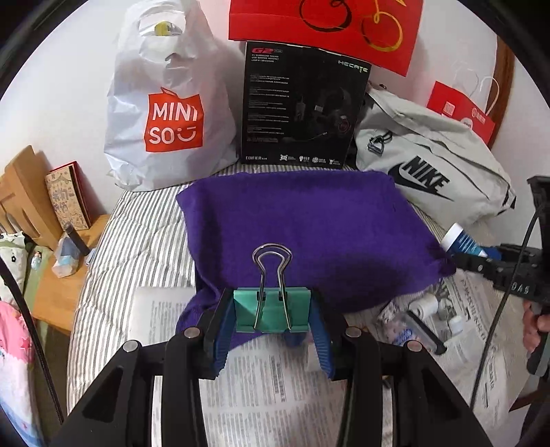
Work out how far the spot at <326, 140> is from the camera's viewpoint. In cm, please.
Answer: ~35.8 centimetres
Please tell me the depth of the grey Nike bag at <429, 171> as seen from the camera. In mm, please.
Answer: ~296 millimetres
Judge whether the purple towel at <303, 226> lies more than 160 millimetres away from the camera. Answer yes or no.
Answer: yes
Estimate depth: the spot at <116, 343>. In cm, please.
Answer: ~16.3 centimetres
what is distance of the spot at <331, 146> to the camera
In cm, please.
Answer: ~37.0 centimetres
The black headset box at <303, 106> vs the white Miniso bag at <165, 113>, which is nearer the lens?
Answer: the white Miniso bag
